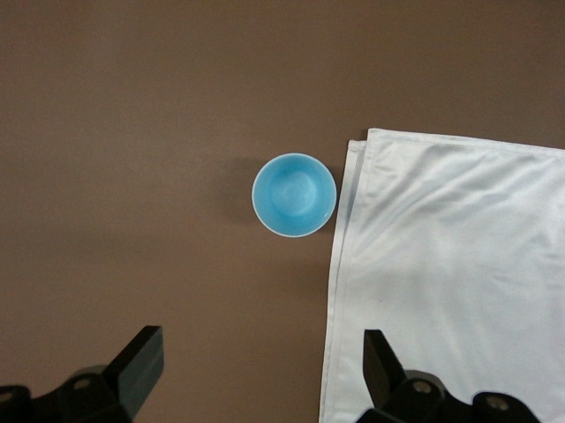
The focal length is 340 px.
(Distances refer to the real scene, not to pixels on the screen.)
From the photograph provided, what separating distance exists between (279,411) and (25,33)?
0.530 m

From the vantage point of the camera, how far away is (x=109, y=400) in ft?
0.310

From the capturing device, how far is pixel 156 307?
16.03 inches

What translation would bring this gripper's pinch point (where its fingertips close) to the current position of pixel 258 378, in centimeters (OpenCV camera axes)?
(-2.2, 13.6, 24.8)

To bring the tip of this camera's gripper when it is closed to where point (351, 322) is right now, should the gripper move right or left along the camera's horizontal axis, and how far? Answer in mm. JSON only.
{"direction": "right", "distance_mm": 89}

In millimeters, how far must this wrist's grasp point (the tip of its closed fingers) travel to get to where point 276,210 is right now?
235

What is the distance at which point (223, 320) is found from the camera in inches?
16.03

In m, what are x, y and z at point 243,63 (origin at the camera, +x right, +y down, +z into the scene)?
(-0.047, -0.171, 0.382)

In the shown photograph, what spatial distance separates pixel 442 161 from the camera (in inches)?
15.09

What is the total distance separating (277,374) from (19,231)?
0.352 meters

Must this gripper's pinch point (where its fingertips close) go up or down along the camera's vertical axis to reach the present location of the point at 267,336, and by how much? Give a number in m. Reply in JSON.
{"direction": "down", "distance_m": 0.082}

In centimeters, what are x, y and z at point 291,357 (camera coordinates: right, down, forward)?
(0.8, 17.1, 40.9)

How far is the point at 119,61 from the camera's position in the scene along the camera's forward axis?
38.5 centimetres

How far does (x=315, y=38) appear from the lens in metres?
0.378

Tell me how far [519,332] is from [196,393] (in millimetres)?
394

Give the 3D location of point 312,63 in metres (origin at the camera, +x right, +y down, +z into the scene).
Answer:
(0.031, -0.170, 0.380)

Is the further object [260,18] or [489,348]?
[489,348]

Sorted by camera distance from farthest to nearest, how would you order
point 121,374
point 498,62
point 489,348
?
point 489,348, point 498,62, point 121,374

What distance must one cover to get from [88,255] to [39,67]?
0.728 ft

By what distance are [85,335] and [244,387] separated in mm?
204

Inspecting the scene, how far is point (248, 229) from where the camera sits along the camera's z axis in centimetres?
39.8

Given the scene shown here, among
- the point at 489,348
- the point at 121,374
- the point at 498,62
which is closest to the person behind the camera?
the point at 121,374

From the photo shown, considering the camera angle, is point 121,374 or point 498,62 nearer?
point 121,374

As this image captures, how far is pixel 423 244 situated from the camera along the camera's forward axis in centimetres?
39.3

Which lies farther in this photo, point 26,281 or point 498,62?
point 26,281

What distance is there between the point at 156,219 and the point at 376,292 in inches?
10.65

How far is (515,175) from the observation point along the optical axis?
384 millimetres
